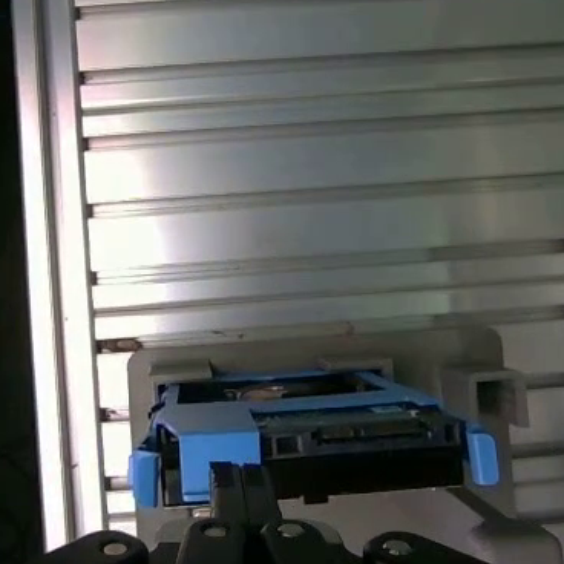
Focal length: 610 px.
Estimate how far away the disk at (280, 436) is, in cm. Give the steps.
True size: about 11.5 cm
Edges: (137, 444), (481, 427)
Size in pixels = sqrt((481 - 137)^2 + (444 - 427)^2) = 344 px
Depth = focal length * true size / size in pixels = 610 * 11.5 / 344 = 20.4 cm
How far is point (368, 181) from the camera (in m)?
0.362
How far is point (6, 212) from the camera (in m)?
1.182
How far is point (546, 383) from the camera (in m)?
0.358
